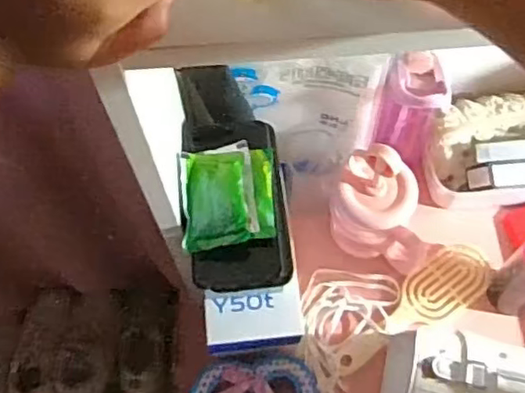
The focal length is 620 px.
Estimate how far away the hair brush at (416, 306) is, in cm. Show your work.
Opposite edges: (333, 357), (493, 268)
Real span across the view ≈ 22.0 cm
Apparent span = √((493 − 333)² + (357 − 268)²) = 183 px
Depth = focal length × real span / apparent span = 620 × 22.0 / 183 = 74.5 cm
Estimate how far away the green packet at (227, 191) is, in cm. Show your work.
Opposite edges: (227, 145), (227, 247)
Real span across the view ≈ 9.0 cm
Apparent span = 247 − 145 = 102 px
Depth = focal length × real span / apparent span = 620 × 9.0 / 102 = 54.7 cm
